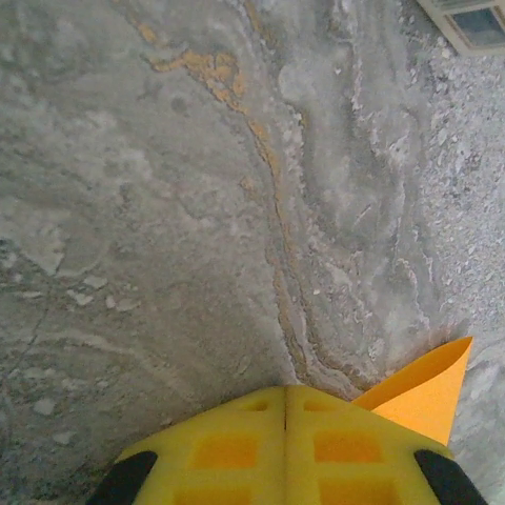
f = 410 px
**Question:** How far ahead, along the approach direction, is the orange-yellow paper sheet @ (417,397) from the gripper fingers (centimetres)?
**Answer:** 2.7 cm

**Question:** Is the gripper currently to the right of the orange-yellow paper sheet, so that it must move left? (yes/no)
**Answer:** No

